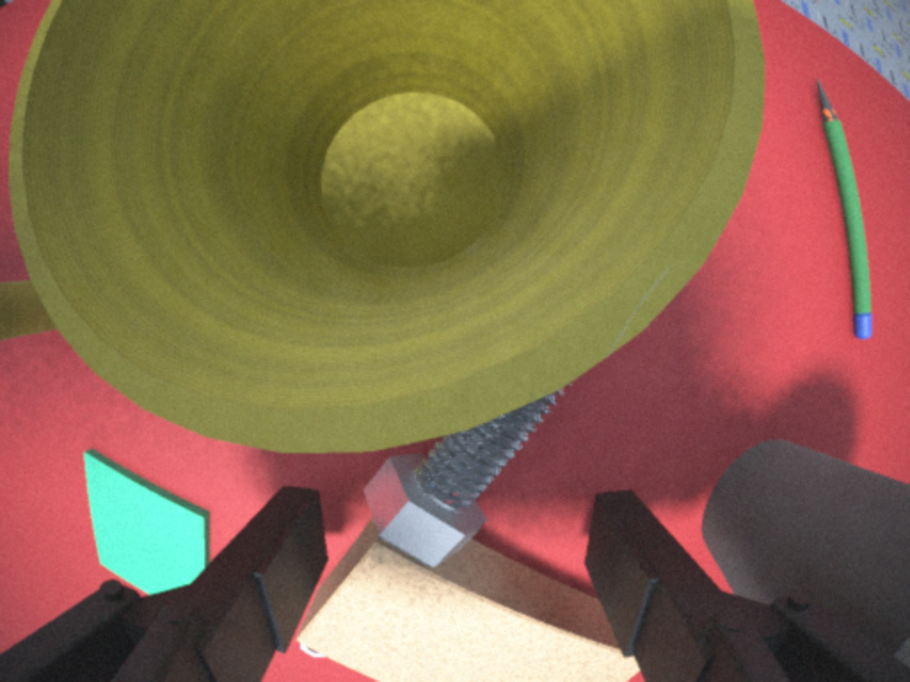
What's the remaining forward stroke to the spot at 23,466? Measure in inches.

approx. 0.4 in

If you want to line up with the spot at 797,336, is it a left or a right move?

right

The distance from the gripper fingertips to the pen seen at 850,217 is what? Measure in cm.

approx. 15.7 cm

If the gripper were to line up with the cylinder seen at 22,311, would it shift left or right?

left

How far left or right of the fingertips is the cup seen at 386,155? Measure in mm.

left: 17 mm

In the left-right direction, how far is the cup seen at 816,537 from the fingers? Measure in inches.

right: 3.1 in

